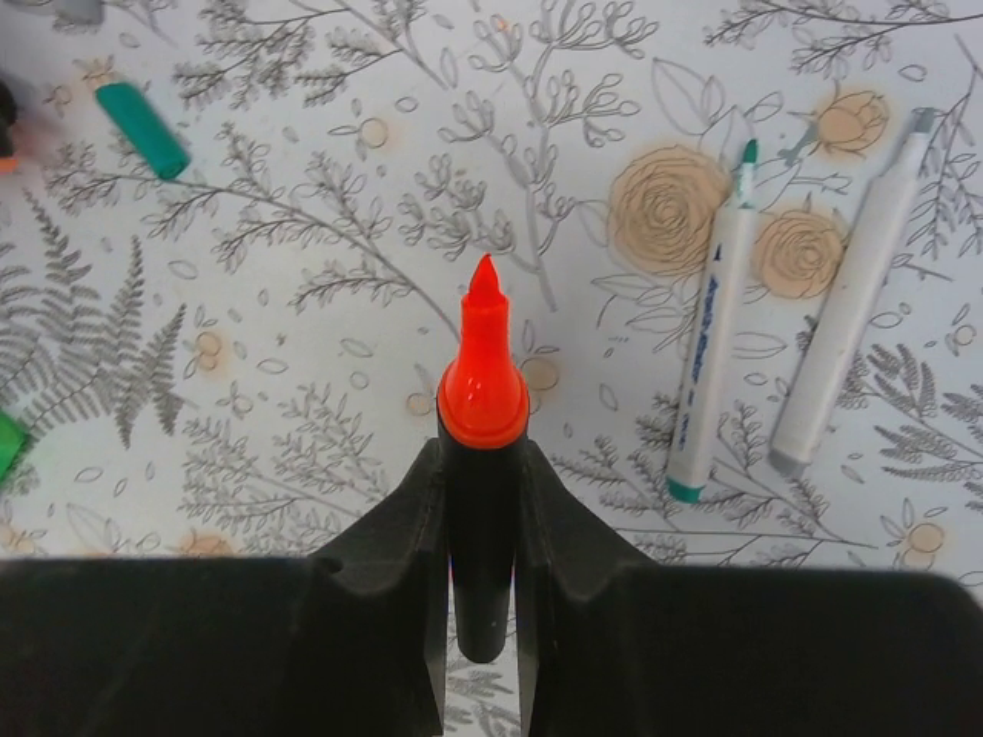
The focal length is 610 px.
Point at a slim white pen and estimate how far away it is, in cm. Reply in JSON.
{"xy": [857, 283], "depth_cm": 17.5}
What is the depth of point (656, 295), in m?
0.191
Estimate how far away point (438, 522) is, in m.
0.092
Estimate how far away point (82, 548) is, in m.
0.238
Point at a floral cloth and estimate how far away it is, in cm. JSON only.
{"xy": [231, 337], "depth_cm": 21.1}
